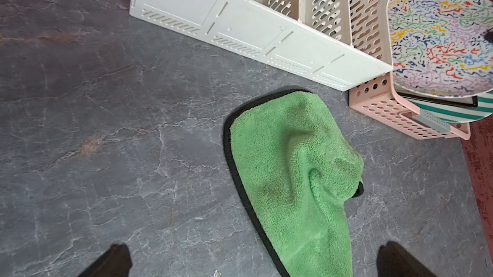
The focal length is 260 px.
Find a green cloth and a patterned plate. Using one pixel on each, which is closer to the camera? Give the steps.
Green cloth: at (296, 165), depth ≈ 30.2 cm
Patterned plate: at (446, 61), depth ≈ 44.0 cm
Compare the depths: 30.2 < 44.0
Answer: green cloth
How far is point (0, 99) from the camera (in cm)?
21.1
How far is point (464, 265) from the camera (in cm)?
47.2
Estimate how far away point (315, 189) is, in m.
0.307
